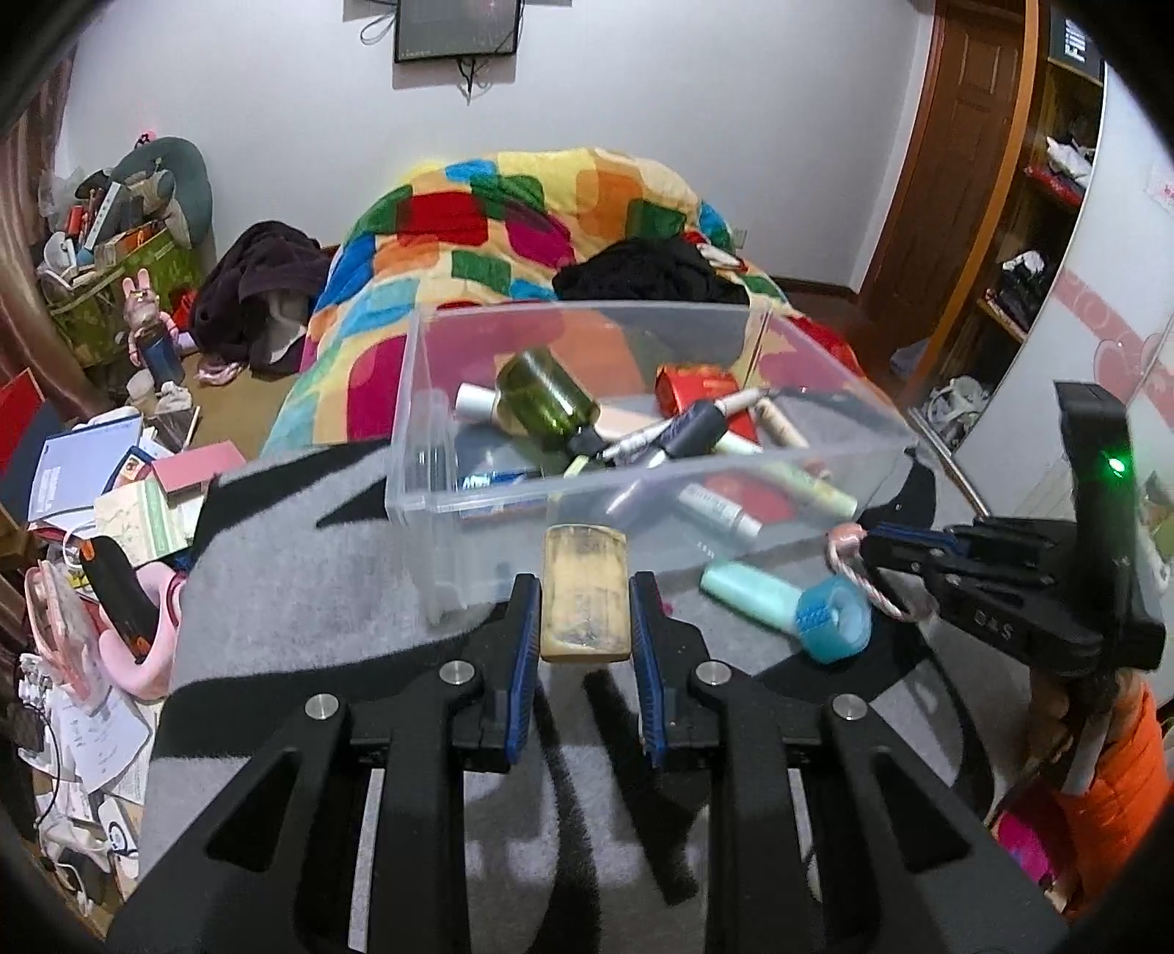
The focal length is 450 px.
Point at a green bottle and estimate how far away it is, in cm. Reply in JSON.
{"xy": [548, 402], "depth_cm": 24.5}
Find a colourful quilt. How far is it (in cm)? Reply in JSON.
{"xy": [486, 230], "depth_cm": 67.2}
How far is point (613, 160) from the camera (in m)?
0.743
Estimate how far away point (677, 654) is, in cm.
8.6
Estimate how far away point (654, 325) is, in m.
0.290
